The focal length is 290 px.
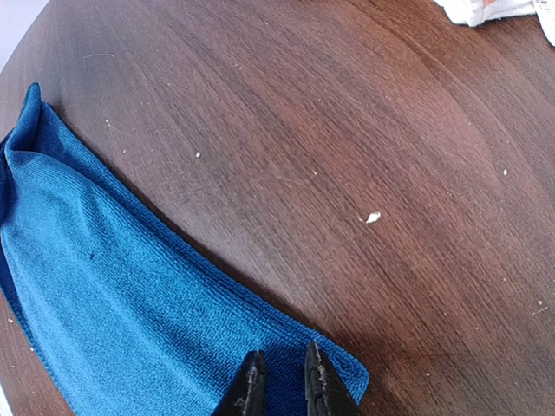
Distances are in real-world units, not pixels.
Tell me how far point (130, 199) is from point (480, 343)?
6.31 inches

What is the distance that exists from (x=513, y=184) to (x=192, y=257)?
128 mm

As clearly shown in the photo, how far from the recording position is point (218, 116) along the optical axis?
0.12 metres

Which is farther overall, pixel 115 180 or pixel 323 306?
pixel 115 180

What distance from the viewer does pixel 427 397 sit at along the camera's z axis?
0.08 metres

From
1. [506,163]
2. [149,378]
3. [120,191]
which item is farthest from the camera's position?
[120,191]

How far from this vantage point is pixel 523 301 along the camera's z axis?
7.5cm

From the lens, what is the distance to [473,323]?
0.08 meters

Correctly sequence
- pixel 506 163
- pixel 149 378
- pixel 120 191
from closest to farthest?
pixel 506 163 → pixel 149 378 → pixel 120 191

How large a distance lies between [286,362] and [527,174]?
112 mm

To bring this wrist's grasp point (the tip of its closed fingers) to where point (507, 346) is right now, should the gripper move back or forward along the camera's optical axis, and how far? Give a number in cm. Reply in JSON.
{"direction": "back", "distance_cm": 1.8}

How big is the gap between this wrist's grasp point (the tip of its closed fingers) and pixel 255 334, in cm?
1.6

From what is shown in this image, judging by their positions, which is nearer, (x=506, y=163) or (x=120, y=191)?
(x=506, y=163)

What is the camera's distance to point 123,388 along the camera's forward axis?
11.1 centimetres

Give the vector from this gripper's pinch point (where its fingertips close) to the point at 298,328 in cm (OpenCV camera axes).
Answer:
(0.4, -1.2, 0.5)

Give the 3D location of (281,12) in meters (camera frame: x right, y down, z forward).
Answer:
(0.000, -0.097, 0.125)

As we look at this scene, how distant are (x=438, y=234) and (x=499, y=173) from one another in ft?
0.11

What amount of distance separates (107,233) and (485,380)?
0.563ft

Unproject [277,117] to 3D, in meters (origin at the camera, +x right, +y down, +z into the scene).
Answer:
(-0.002, -0.036, 0.115)

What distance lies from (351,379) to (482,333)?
4.9 centimetres

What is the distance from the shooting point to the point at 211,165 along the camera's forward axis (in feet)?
0.40

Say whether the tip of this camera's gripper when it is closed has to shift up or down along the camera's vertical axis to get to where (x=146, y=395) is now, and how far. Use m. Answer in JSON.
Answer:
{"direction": "down", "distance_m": 0.034}

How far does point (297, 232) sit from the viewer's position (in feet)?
0.34

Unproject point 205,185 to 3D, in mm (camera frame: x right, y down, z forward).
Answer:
(-32, -9, 120)

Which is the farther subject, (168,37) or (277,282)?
(168,37)

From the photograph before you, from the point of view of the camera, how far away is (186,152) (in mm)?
127

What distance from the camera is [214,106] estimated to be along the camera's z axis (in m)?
0.13
